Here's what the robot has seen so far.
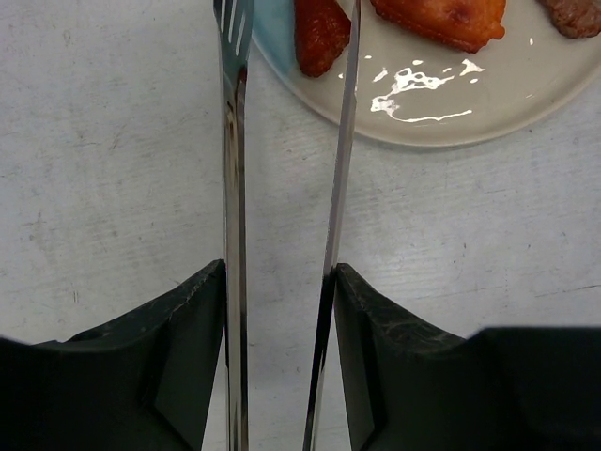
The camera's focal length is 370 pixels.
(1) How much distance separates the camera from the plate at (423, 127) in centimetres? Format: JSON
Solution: {"answer_cm": 19.1}
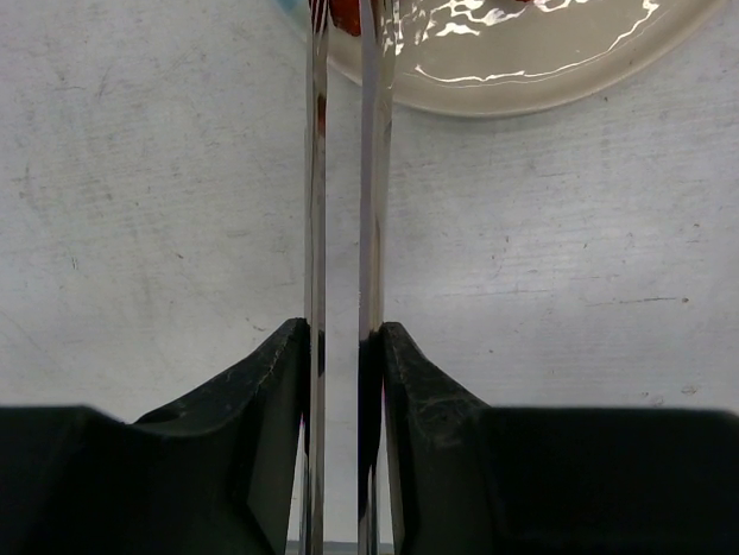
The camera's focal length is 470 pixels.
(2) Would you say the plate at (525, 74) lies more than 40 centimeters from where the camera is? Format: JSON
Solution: {"answer": false}
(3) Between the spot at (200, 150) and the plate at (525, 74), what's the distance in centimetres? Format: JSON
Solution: {"answer_cm": 15.2}
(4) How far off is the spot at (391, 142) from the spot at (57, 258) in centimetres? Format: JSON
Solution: {"answer_cm": 20.1}
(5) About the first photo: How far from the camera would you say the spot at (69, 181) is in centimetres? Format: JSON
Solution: {"answer_cm": 21.8}
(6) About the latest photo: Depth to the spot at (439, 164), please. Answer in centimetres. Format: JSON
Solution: {"answer_cm": 21.1}
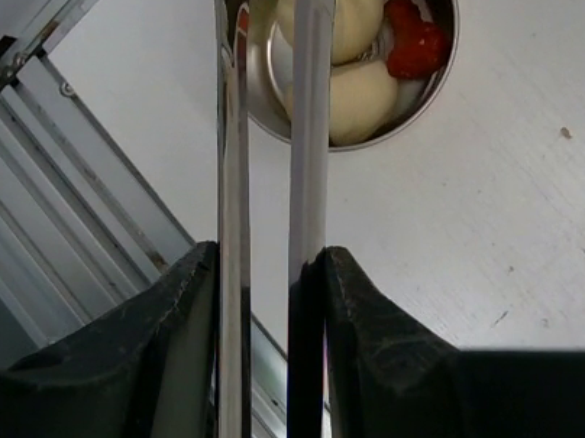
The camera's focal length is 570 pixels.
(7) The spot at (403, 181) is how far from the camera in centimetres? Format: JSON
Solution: {"answer_cm": 32.9}
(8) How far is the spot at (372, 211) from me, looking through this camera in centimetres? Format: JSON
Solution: {"answer_cm": 33.5}
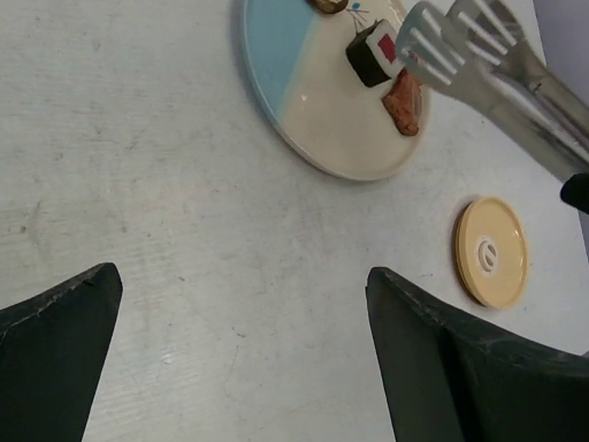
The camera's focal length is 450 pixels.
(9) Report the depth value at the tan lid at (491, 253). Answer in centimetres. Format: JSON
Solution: {"answer_cm": 47.4}
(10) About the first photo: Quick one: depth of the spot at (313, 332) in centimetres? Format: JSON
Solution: {"answer_cm": 22.0}
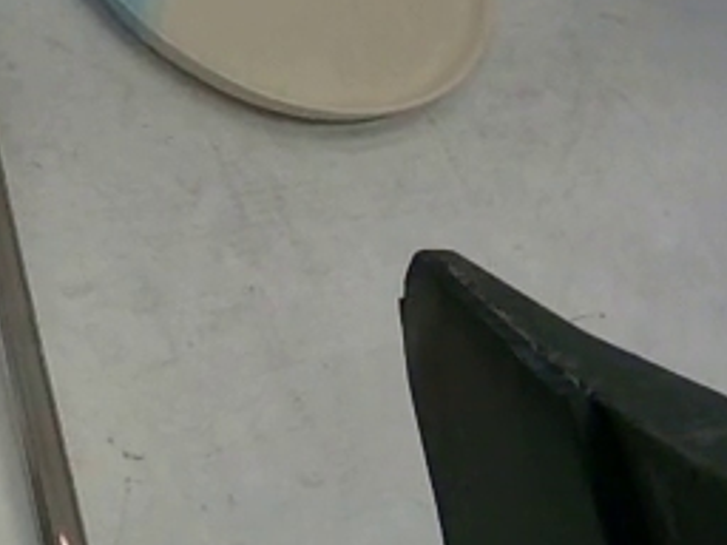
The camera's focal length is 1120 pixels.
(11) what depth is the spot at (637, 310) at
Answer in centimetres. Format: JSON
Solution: {"answer_cm": 47.5}
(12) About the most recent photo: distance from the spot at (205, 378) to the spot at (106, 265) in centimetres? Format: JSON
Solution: {"answer_cm": 4.8}
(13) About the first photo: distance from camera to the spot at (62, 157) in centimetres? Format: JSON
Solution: {"answer_cm": 21.6}
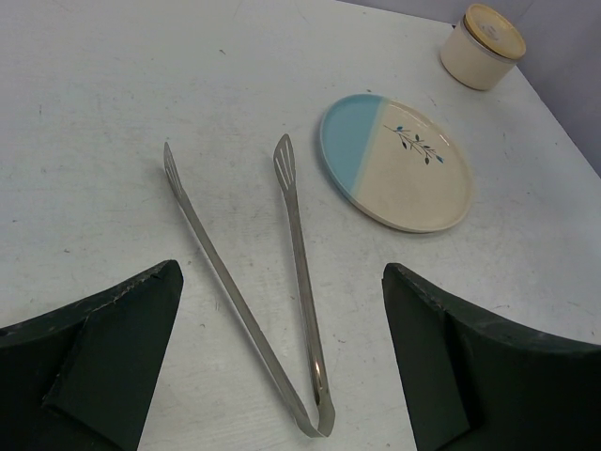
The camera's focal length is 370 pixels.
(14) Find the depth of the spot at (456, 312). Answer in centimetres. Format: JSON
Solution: {"answer_cm": 9.1}
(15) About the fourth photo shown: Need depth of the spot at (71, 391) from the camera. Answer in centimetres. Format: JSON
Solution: {"answer_cm": 10.9}
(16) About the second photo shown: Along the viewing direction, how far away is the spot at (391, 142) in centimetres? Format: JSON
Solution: {"answer_cm": 21.1}
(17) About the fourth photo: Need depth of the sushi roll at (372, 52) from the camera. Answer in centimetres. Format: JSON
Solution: {"answer_cm": 37.0}
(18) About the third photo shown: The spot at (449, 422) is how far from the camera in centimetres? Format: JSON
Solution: {"answer_cm": 4.5}
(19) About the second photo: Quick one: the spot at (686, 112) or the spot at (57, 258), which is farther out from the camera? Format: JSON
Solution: {"answer": "spot at (57, 258)"}
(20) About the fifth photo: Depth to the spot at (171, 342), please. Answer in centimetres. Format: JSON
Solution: {"answer_cm": 35.3}
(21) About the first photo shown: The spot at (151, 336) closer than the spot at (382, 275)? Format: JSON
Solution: {"answer": true}
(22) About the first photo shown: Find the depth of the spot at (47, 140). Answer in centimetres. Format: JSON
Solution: {"answer_cm": 21.5}
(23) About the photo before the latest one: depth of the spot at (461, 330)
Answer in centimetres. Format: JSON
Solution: {"answer_cm": 12.8}
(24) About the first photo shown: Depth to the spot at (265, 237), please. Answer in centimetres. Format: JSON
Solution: {"answer_cm": 21.4}
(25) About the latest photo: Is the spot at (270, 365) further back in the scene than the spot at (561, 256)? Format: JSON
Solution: {"answer": false}
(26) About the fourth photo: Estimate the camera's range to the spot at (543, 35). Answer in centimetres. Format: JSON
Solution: {"answer_cm": 67.8}
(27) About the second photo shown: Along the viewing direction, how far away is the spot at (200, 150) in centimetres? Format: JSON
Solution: {"answer_cm": 22.6}
